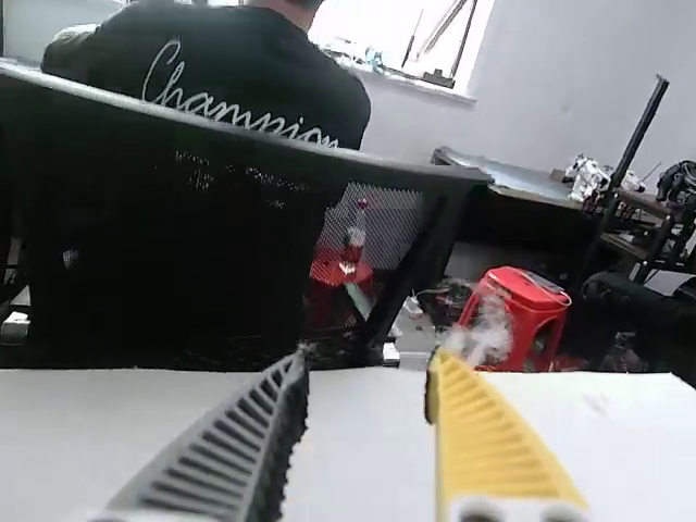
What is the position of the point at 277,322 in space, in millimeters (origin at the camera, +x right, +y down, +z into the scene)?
(-90, 77, 627)

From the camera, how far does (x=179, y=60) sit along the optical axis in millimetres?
616

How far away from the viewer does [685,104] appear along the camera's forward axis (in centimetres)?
210.0

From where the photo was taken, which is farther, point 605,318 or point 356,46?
point 356,46

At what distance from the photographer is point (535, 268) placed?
1913 millimetres

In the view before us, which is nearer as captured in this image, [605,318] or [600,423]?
[600,423]

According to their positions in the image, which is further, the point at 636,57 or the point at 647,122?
the point at 636,57

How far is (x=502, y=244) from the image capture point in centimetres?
195.8

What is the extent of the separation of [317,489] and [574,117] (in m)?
2.113

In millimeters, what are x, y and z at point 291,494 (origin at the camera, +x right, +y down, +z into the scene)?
(-42, 175, 371)

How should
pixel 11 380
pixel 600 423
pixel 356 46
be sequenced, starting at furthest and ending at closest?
pixel 356 46, pixel 600 423, pixel 11 380

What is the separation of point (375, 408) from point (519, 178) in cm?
156.3

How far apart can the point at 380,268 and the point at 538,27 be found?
5.762 feet

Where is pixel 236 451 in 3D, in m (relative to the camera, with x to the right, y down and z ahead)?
(-0.021, 0.035, 0.091)

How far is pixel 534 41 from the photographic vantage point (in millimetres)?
1932

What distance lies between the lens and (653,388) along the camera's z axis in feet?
2.069

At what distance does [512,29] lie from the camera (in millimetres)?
1901

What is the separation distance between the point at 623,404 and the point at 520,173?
1528 mm

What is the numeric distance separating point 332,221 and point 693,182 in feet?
4.036

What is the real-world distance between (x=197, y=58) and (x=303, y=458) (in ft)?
1.624

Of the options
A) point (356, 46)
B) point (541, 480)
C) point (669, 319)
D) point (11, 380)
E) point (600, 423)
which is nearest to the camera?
point (541, 480)

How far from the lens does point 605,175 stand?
1.628 m

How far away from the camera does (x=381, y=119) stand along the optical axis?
1.948 meters
